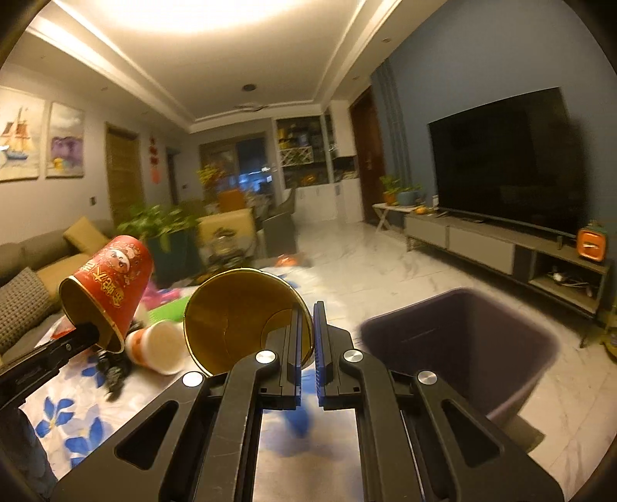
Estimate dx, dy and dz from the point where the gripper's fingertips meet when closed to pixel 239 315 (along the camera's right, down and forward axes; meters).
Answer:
(-0.042, 0.000, 0.006)

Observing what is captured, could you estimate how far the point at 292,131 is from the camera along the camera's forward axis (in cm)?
473.4

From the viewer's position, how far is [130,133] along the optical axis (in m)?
2.509

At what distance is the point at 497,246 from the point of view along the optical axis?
1.113m

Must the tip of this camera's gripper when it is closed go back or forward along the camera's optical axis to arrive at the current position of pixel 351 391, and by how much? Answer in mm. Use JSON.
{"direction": "back", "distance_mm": 62}

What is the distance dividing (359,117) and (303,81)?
1.205 m

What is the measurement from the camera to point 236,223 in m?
2.167

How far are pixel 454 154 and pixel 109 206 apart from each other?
12.236 ft

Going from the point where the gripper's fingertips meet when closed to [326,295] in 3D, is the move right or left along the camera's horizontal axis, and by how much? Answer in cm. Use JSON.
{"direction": "right", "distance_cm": 3.1}

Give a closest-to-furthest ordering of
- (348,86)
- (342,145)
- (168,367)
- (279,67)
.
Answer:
(168,367) → (279,67) → (348,86) → (342,145)

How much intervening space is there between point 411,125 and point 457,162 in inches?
41.34

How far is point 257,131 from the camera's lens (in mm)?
4679

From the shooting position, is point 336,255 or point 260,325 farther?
point 336,255

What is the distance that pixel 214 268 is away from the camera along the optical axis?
3.126ft

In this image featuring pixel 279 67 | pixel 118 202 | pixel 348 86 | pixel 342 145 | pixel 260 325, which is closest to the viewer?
pixel 260 325

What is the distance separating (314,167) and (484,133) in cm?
405.0

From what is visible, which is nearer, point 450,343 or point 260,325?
point 260,325

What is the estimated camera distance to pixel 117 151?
227.9cm

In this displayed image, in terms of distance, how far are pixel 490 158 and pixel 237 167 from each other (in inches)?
188.25

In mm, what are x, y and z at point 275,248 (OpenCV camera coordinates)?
(-310, -44, 2220)

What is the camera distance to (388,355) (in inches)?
13.61

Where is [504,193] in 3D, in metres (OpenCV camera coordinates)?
(1.340, -0.412, 1.187)

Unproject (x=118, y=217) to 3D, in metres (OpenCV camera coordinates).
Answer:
(-2.481, -0.474, 2.361)

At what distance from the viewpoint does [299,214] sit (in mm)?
5059

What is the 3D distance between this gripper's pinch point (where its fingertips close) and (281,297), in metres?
0.021

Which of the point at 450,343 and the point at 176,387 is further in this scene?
the point at 450,343

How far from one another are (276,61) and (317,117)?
2262 mm
